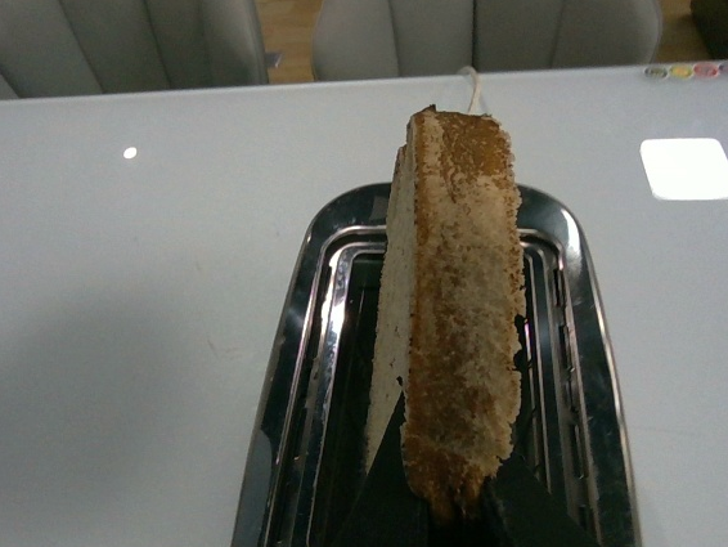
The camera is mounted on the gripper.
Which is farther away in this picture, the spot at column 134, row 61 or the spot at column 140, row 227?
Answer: The spot at column 134, row 61
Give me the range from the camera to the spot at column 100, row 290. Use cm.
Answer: 52.0 cm
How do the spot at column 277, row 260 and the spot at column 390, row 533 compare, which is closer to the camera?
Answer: The spot at column 390, row 533
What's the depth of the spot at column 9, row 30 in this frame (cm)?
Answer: 79.6 cm
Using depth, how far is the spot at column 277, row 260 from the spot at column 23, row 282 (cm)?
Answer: 27.3 cm
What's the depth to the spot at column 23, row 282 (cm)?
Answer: 53.8 cm
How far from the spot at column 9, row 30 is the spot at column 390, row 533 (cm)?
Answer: 100.6 cm
